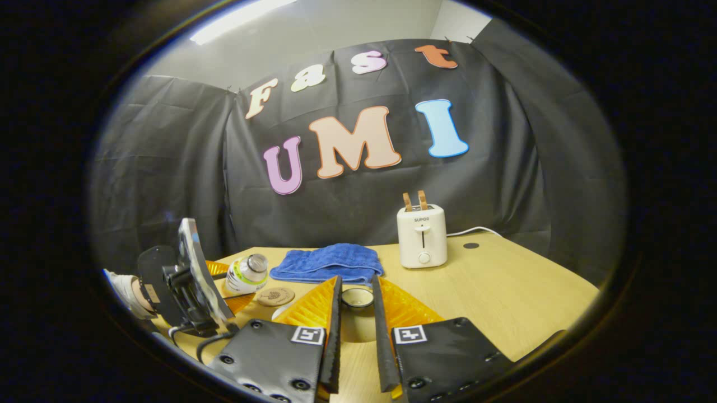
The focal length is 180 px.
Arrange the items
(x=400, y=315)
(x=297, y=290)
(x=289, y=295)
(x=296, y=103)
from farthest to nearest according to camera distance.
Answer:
(x=296, y=103)
(x=297, y=290)
(x=289, y=295)
(x=400, y=315)

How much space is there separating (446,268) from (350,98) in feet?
3.205

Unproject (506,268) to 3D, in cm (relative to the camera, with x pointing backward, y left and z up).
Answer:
(-31.7, -37.5, -18.2)

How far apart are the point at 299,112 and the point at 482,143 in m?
1.004

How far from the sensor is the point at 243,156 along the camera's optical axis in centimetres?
104.9

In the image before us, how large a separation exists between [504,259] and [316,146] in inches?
38.39

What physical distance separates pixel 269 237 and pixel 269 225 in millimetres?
87

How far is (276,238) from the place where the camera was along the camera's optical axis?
1.003 m

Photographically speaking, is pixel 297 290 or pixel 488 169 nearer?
pixel 297 290

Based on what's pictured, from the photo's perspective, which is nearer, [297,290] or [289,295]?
[289,295]

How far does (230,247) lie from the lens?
39.19 inches

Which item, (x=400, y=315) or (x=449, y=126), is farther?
(x=449, y=126)

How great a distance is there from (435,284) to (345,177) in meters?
0.663

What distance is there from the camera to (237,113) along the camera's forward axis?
3.488 feet

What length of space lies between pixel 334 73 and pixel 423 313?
4.081 ft

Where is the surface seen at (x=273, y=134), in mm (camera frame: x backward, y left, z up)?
(-968, 548, 518)

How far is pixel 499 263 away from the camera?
35.7 centimetres

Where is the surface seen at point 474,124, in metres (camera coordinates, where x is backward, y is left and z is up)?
(-0.661, -0.558, 0.452)

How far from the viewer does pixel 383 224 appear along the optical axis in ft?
2.752

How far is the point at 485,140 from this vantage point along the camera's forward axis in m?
0.651

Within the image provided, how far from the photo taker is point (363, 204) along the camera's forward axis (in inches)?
33.38

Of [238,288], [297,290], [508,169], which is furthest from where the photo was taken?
[508,169]

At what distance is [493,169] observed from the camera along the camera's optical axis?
65.4cm
